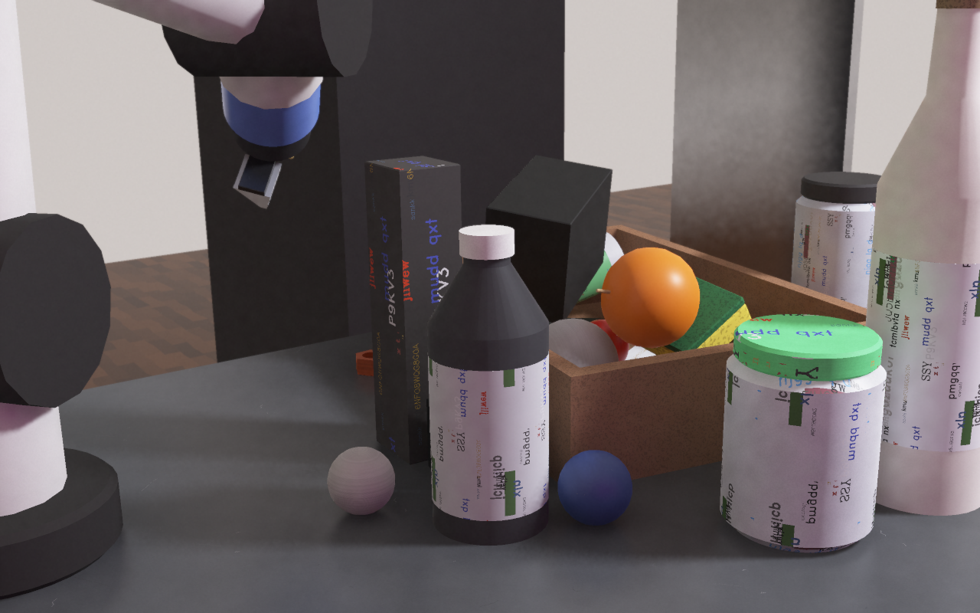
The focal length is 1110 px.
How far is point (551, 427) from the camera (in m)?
0.693
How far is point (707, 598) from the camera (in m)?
0.559
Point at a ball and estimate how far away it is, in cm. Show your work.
Pixel: (360, 480)
Edges: (327, 480), (394, 480)
Size in the image = 394 − 327 = 67 px
True size ≈ 3.9 cm
Depth = focal length × true size / size in the image = 1110 × 3.9 / 67 = 64.6 cm
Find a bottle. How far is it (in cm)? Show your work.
Pixel: (488, 398)
Edges: (488, 224), (488, 545)
Size in the image = 545 − 224 = 321 px
True size ≈ 17.7 cm
Depth = focal length × true size / size in the image = 1110 × 17.7 / 321 = 61.2 cm
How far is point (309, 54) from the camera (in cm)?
69.7
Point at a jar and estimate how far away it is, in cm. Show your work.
Pixel: (802, 431)
Edges: (791, 551), (811, 315)
Size in the image = √((811 − 791)² + (551 − 315)²) = 237 px
True size ≈ 13.2 cm
Depth = focal length × true size / size in the image = 1110 × 13.2 / 237 = 61.8 cm
